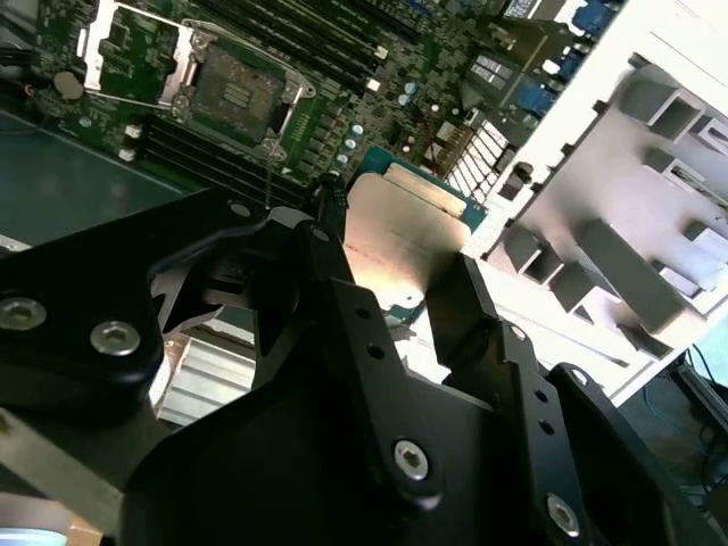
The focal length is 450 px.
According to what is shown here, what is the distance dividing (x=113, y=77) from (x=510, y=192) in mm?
302

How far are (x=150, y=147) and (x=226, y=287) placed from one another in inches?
11.91

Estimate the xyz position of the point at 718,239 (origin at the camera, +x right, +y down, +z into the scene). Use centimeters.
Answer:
(32.3, -2.7, 40.4)

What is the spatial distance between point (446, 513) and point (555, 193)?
37.8 cm

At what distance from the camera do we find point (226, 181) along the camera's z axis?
373 mm

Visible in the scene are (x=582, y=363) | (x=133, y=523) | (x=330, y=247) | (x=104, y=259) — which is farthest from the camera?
(x=582, y=363)

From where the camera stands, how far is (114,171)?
0.352 meters

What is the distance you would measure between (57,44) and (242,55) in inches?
5.30

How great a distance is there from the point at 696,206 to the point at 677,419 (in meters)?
1.720

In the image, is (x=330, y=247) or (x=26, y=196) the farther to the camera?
(x=26, y=196)

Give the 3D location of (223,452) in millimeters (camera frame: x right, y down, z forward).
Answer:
(-19, 25, 61)

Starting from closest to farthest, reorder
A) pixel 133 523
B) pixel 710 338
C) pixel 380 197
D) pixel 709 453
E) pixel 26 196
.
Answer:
pixel 133 523
pixel 380 197
pixel 26 196
pixel 710 338
pixel 709 453

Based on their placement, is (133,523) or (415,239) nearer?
(133,523)

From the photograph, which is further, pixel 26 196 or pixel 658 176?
pixel 658 176

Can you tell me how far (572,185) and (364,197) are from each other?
0.311 m

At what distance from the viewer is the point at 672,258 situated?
42.5 cm

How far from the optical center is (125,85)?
33.7cm

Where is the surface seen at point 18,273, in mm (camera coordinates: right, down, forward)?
(-52, 1, 67)

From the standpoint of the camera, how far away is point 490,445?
0.084 metres

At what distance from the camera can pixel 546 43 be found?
224 millimetres

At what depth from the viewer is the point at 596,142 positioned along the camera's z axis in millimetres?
371

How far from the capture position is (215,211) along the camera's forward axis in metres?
0.104

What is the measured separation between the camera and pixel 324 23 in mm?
313
